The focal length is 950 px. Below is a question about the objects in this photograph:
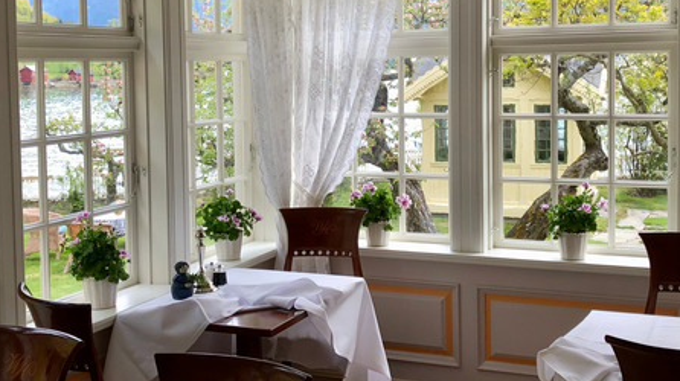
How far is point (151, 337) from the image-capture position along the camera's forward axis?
3.73 meters

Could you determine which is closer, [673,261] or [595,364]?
[595,364]

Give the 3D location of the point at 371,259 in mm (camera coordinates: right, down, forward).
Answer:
(163, 360, 4985)

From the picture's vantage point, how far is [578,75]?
469cm

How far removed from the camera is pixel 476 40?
4.70 metres

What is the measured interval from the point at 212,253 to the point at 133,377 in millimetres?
1209

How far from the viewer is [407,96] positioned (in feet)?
16.5

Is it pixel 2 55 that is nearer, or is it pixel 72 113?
pixel 2 55

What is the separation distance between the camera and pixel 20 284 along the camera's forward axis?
3388 mm

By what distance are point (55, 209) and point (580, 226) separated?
2.40 m

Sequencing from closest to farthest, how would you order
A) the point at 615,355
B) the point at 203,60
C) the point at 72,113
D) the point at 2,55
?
the point at 615,355, the point at 2,55, the point at 72,113, the point at 203,60

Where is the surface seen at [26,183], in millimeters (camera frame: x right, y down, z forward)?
(-1220, -27, 3706)

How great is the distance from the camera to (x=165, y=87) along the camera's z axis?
423cm

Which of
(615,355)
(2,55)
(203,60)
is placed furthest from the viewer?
(203,60)

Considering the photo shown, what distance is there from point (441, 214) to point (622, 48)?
125 centimetres

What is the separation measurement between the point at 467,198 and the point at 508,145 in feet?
1.16

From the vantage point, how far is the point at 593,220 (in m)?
4.56

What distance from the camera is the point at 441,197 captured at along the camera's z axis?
5.01m

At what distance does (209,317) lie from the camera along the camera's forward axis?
147 inches

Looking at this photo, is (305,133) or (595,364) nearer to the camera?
(595,364)

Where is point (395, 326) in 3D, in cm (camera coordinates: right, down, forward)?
(29, 70, 496)

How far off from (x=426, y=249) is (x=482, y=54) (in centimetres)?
103

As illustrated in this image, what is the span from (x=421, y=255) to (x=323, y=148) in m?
0.74
